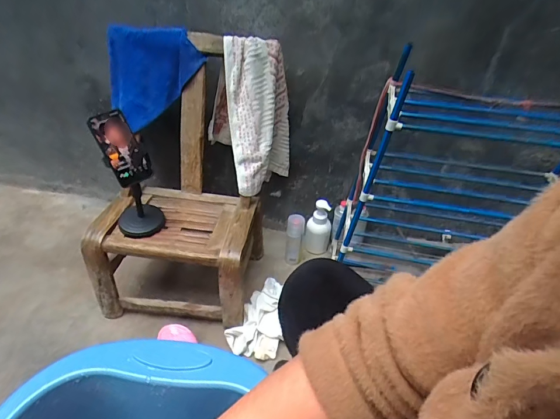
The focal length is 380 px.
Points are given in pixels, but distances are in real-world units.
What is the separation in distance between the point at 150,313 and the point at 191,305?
12.4 cm

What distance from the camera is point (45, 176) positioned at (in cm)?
142.4

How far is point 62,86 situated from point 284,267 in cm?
89.1

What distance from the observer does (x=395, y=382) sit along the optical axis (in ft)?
0.963

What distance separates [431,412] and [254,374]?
23.2 centimetres

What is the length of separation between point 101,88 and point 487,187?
1.121 meters

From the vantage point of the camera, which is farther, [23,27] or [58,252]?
[58,252]

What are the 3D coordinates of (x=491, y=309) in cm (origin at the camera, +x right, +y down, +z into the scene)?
(13.3, 6.3, 23.7)

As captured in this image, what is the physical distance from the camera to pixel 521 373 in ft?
0.482

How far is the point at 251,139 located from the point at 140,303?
1.728ft

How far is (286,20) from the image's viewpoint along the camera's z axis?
909 millimetres

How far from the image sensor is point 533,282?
19.8 cm

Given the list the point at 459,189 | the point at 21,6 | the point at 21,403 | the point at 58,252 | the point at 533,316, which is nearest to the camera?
the point at 533,316

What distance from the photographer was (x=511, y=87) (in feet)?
3.277

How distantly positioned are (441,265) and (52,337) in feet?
3.490

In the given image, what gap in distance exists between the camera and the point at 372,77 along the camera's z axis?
39.35 inches

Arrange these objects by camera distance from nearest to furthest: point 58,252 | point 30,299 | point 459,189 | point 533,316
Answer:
point 533,316 → point 459,189 → point 30,299 → point 58,252

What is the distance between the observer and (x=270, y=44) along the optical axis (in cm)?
89.7

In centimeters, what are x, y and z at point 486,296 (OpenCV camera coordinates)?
(13.2, 5.6, 24.1)

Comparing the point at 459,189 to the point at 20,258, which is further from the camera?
the point at 20,258

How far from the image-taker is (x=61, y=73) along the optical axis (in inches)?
44.07

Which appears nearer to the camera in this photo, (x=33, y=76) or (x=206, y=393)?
(x=206, y=393)

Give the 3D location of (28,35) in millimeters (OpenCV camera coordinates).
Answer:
(-699, -484, 1047)
